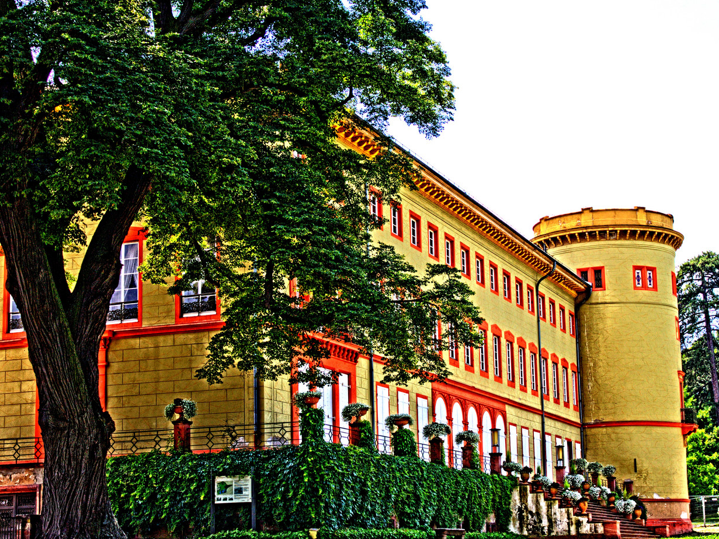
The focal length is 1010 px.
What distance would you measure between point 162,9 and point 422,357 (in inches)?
362

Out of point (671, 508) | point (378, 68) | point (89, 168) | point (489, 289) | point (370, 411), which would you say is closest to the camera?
point (89, 168)

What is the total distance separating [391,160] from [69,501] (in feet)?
31.8

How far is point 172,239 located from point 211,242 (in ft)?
3.57

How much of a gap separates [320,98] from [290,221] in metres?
2.69

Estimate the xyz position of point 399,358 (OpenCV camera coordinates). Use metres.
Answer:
(0.84, 1.87, 21.27)

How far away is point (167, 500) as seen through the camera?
2318cm

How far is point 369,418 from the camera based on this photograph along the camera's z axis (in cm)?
3058

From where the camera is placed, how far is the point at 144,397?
26.7 metres

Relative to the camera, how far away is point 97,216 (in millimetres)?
20577

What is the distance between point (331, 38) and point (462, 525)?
16.2m

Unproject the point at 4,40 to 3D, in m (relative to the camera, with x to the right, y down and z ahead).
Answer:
(-5.55, -3.60, 16.01)

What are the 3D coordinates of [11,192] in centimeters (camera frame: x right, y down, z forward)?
(-592, -131, 1733)

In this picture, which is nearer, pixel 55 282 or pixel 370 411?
pixel 55 282

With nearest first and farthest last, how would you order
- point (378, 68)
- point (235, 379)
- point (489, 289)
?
point (378, 68), point (235, 379), point (489, 289)

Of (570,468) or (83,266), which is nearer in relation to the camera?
(83,266)

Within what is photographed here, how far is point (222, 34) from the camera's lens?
2030 centimetres

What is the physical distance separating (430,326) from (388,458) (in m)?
5.36

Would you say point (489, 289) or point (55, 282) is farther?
point (489, 289)

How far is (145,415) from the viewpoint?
26.6 m

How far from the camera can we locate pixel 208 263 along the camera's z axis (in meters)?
22.6

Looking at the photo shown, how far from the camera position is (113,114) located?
51.5 ft

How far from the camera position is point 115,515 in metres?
23.5
